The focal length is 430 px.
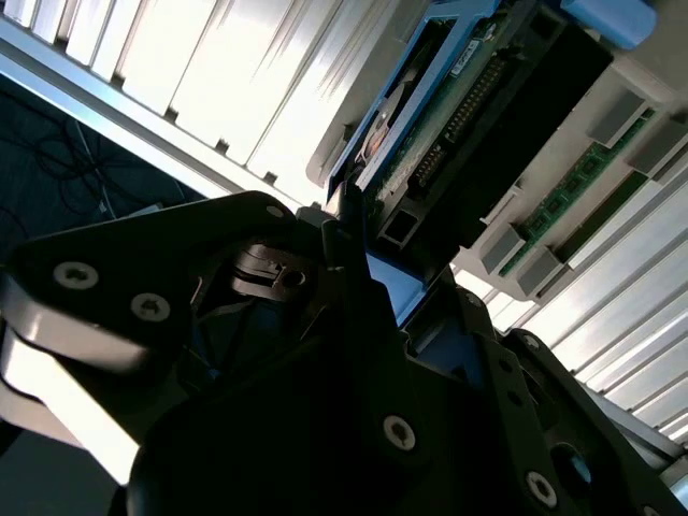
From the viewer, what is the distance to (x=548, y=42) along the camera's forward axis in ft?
0.332

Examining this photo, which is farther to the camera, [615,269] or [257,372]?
[615,269]

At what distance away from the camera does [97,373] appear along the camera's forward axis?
0.068 m

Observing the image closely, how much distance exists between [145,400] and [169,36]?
269 millimetres

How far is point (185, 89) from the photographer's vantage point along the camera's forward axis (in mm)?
283

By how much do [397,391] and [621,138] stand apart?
10.37 inches

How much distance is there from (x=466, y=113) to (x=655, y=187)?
266mm

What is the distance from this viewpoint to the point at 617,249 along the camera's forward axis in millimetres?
325

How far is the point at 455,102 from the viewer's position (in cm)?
11.6

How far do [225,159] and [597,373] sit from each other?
37.1 centimetres

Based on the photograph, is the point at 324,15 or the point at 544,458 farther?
the point at 324,15

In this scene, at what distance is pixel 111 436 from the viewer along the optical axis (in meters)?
0.065

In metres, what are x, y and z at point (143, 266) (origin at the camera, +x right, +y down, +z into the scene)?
(-0.037, 0.002, 0.078)

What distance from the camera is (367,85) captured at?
270 millimetres

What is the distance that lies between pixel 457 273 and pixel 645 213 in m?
0.142

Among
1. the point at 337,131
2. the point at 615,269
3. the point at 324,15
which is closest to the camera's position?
the point at 324,15

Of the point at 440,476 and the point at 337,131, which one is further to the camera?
the point at 337,131

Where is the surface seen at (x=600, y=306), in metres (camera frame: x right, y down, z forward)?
(0.214, 0.042, 0.351)

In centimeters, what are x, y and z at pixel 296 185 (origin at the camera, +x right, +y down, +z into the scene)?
(-3.4, -5.2, 31.2)

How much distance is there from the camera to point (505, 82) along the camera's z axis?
0.355 feet

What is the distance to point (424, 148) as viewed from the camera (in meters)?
0.124

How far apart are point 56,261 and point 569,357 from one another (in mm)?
406

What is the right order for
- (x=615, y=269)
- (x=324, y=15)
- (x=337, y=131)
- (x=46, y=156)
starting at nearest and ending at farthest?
(x=324, y=15), (x=337, y=131), (x=615, y=269), (x=46, y=156)
